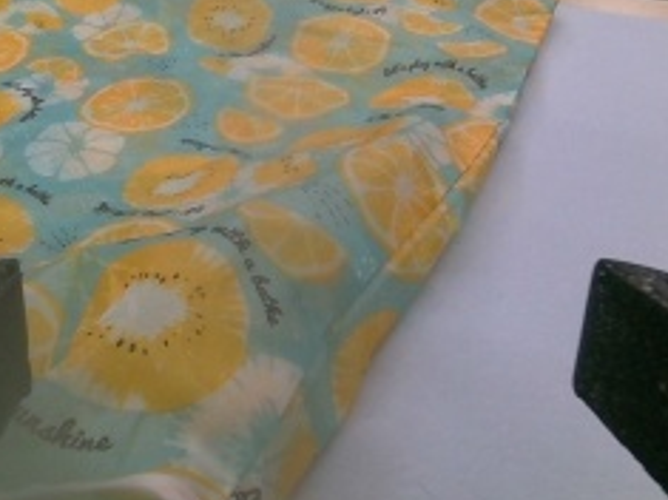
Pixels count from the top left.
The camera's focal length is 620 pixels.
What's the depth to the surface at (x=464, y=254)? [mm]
Around 223 mm.
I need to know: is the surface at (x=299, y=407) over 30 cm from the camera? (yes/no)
no
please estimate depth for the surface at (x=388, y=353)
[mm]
Close to 190 mm.
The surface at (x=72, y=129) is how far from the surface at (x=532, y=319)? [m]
My estimate is 0.197 m.
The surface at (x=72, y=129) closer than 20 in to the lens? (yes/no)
yes
